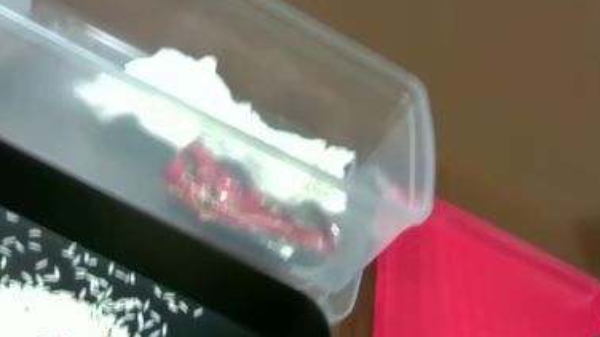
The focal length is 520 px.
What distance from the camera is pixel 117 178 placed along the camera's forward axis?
0.327 meters

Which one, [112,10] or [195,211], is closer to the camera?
[195,211]

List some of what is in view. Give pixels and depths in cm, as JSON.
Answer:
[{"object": "black tray", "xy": [139, 238], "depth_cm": 29.9}]

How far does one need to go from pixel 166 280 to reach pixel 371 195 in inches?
5.11

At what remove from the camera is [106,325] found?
0.276m

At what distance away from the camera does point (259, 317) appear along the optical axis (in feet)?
1.013

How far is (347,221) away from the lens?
306 mm

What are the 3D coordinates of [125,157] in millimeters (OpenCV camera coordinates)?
(-103, -6, 315)

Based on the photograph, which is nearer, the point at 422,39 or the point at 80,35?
the point at 80,35

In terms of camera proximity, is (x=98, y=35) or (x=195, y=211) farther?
(x=98, y=35)

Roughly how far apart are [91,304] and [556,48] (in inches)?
19.37

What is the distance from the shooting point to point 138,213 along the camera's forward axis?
0.292 metres

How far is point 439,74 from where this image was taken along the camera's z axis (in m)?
0.566

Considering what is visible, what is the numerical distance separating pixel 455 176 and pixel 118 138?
15.58 inches

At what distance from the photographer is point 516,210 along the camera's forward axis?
0.587 metres

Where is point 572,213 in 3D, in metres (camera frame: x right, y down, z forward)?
(0.346, 0.057, 0.633)

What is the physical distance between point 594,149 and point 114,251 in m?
0.533

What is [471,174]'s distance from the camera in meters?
0.601
